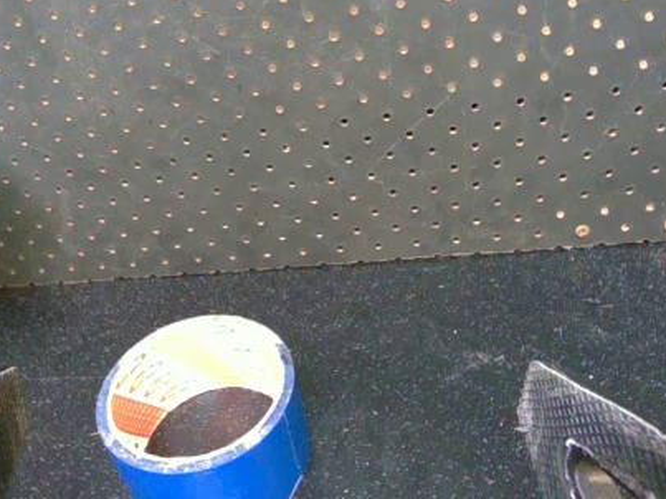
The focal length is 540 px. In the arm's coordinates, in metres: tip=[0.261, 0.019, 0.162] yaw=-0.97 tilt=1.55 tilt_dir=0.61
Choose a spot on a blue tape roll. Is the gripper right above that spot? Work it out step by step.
Blue tape roll: pixel (255, 468)
Where the gripper would land: below the image
Offset right in the image ≈ -0.030 m
Offset up in the image ≈ 0.063 m
Image right, in the arm's axes = (cos(yaw), sin(yaw)) = (cos(-0.97), sin(-0.97)) = (0.565, -0.825)
Image up, in the arm's axes = (-sin(yaw), cos(yaw)) = (0.825, 0.565)
Move = offset right × image right + offset up × image up = -0.030 × (0.565, -0.825) + 0.063 × (0.825, 0.565) = (0.035, 0.060) m
Target = tip + move = (0.261, 0.019) + (0.035, 0.060) = (0.296, 0.079) m
Distance to move = √(0.035² + 0.060²) = 0.069 m
Lined up (within 0.02 m)? 0.069 ≥ 0.02, so no
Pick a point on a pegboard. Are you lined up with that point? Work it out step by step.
Pegboard: pixel (417, 80)
Where the gripper would land: below the image
Offset right in the image ≈ 0.074 m
Offset up in the image ≈ 0.240 m
Image right, in the arm's axes = (cos(yaw), sin(yaw)) = (cos(-0.97), sin(-0.97)) = (0.565, -0.825)
Image up, in the arm's axes = (-sin(yaw), cos(yaw)) = (0.825, 0.565)
Move = offset right × image right + offset up × image up = 0.074 × (0.565, -0.825) + 0.240 × (0.825, 0.565) = (0.240, 0.075) m
Target = tip + move = (0.261, 0.019) + (0.240, 0.075) = (0.501, 0.094) m
Distance to move = √(0.240² + 0.075²) = 0.251 m
Lined up (within 0.02 m)? 0.251 ≥ 0.02, so no
